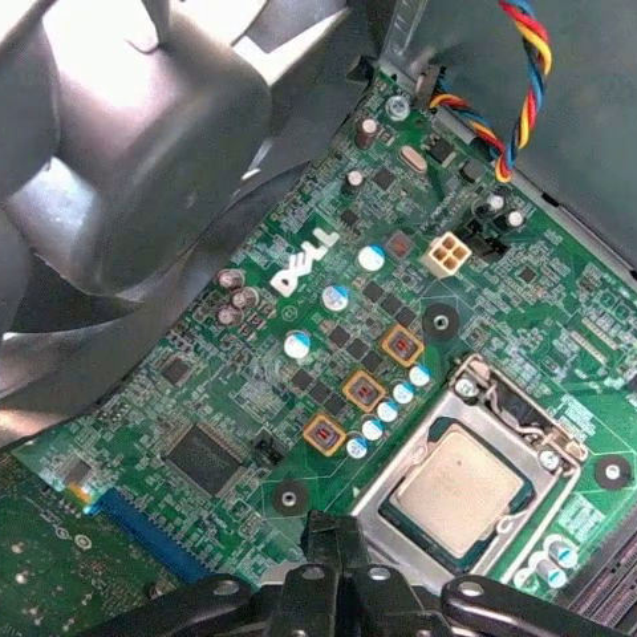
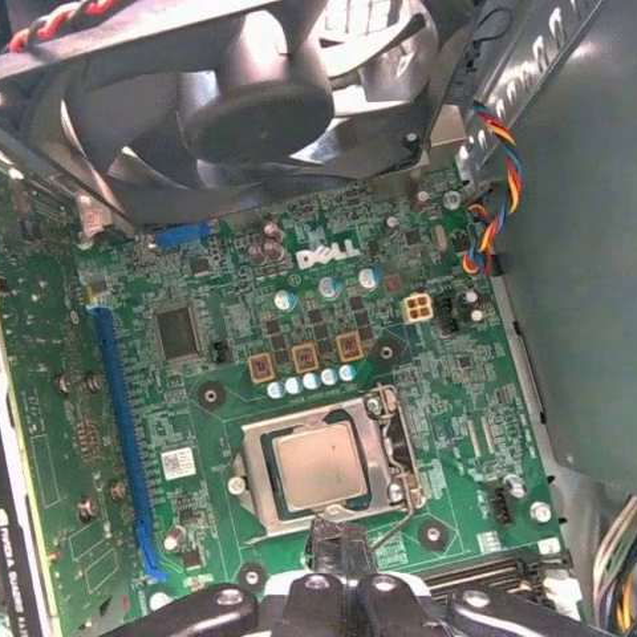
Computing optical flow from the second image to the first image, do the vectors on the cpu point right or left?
right
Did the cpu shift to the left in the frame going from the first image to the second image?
yes
